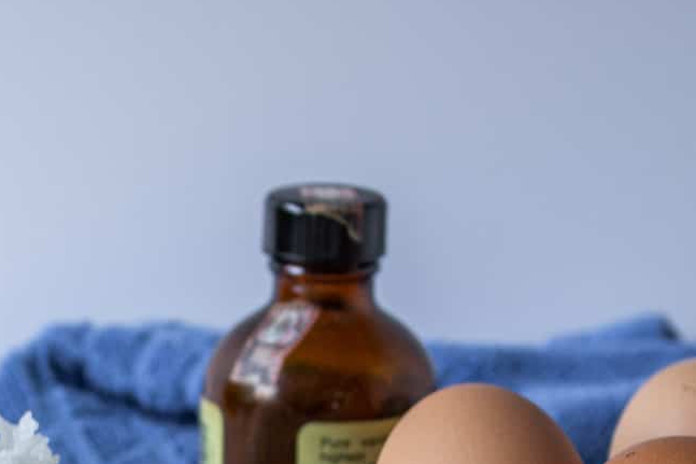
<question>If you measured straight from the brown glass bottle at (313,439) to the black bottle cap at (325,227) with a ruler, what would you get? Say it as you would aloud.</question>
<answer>four centimetres</answer>
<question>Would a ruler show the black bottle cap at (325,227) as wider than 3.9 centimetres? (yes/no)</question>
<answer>no</answer>
